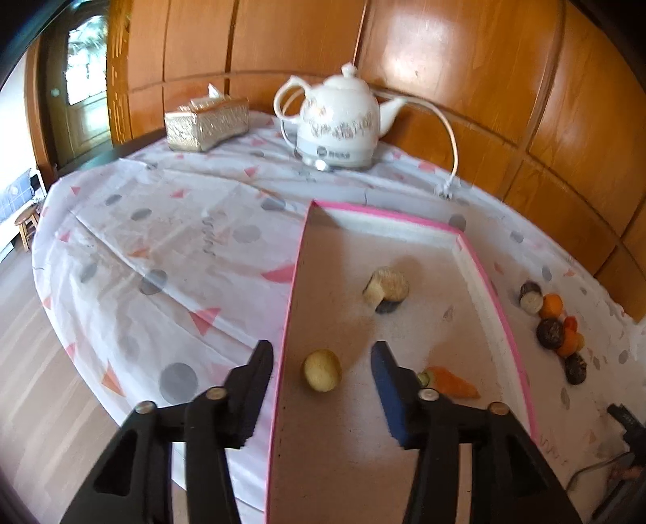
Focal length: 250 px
**Question:** Could you tell me the width of the dark rind? Use a full sentence.
**Answer:** The real width of the dark rind is roughly 1.3 inches.

**Question:** Compare the depth of the dark rind and the white kettle. Which is farther? Use a full sentence.
**Answer:** In terms of distance to the camera, between the dark rind and the white kettle the larger belongs to the white kettle.

**Question:** If you measured straight from the dark rind at (386, 290) to the white kettle at (339, 121) with a ruler, what would you get? Use a full sentence.
**Answer:** The vector from the dark rind to the white kettle has a length of 11.8 inches.

**Question:** The pale yellow round fruit: how wide? Use a full sentence.
**Answer:** The physical width of the pale yellow round fruit comes out to 0.9 inches.

**Question:** Judging from the image, how far is the pale yellow round fruit at (322, 370) from the gold tissue box at (206, 123)? Use a full sentence.
**Answer:** The Euclidean distance from the pale yellow round fruit to the gold tissue box measures 19.3 inches.

